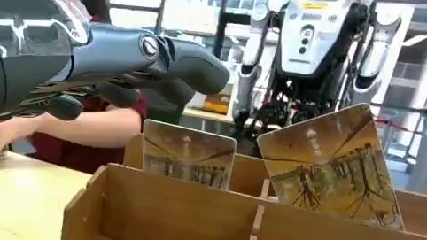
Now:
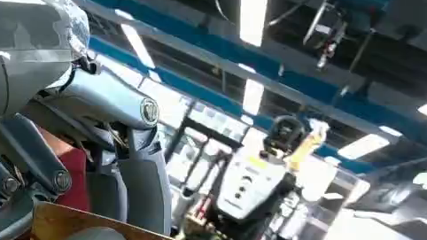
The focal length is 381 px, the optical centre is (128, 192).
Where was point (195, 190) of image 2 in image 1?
[254, 64]
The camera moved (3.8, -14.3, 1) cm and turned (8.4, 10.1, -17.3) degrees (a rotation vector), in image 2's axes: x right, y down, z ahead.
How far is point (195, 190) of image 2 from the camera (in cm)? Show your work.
Match in image 1: (254, 64)
Lens distortion: small
With the camera's turn undone = (254, 64) rotated by (-8.4, -10.1, 17.3) degrees = (203, 157)
Disparity in y = 157 − 190 = -33 px
Pixels from centre = 157 − 192 = -35 px
Depth = (focal length × move down − pixels from centre × move ahead) ÷ disparity = (381 × (-14.3) − (-35) × 1) ÷ (-33) = (-5448.3 − (-35)) ÷ (-33) = -5413.3 ÷ (-33) = 164.0 cm
